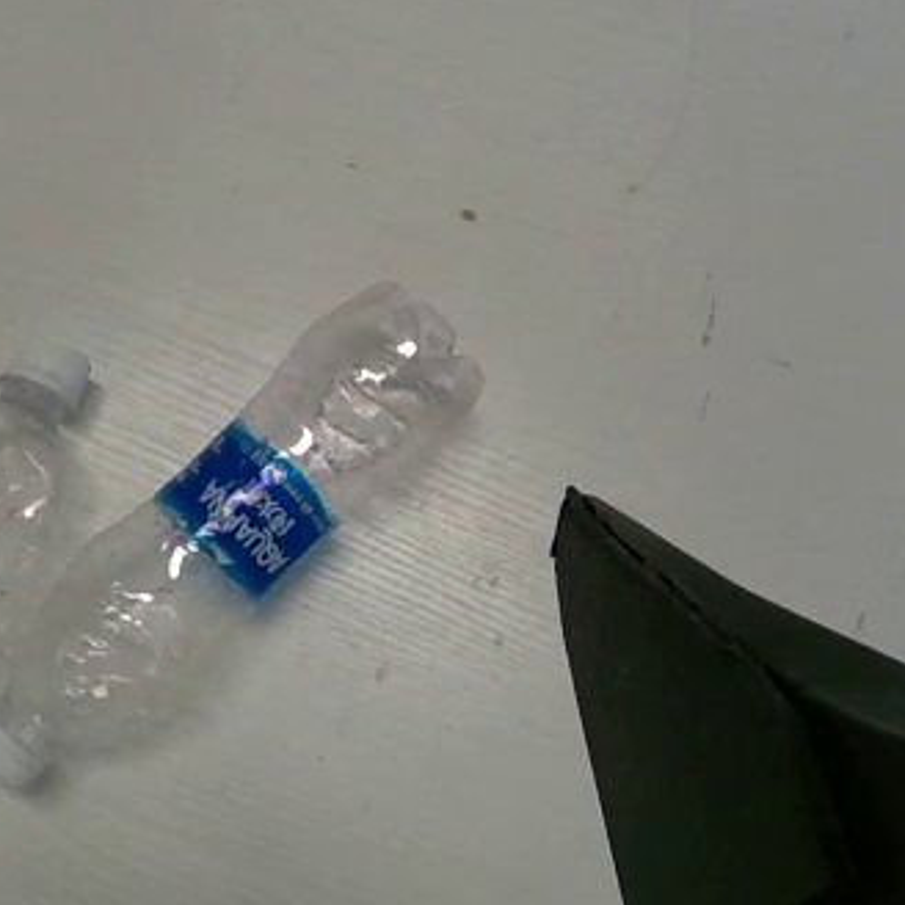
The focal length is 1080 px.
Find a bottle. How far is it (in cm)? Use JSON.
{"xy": [122, 641], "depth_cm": 42.2}
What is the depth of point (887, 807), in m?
0.064
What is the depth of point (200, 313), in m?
0.460
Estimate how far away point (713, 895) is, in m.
0.092
